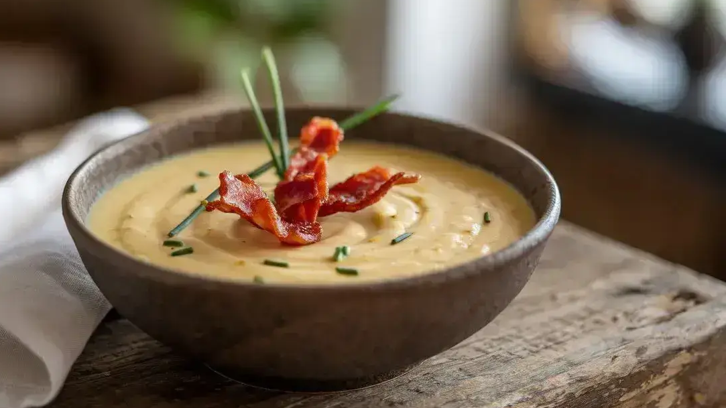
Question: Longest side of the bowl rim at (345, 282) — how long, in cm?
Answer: ~14.8 cm.

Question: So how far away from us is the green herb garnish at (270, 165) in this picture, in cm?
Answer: ~54.4 cm.

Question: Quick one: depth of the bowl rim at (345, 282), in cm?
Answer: ~44.2 cm.

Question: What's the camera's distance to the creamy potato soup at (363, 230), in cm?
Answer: ~49.4 cm.

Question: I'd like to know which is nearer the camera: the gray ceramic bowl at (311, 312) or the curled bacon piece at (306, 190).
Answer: The gray ceramic bowl.

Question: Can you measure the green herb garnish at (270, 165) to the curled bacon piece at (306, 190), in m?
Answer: ~0.052 m.

